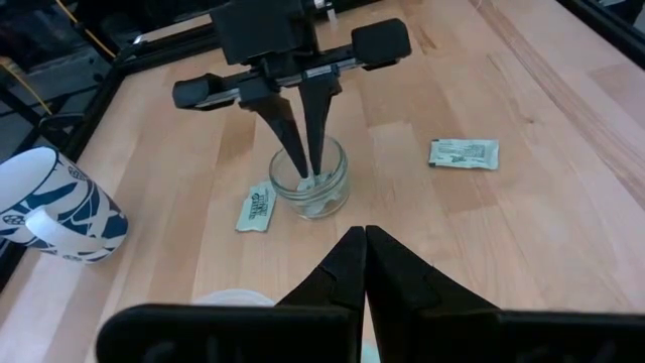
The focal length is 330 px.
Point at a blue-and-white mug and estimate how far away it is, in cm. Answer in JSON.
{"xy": [50, 207], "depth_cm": 28.1}
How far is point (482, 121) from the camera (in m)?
0.338
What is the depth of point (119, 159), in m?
0.459
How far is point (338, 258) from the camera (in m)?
0.079
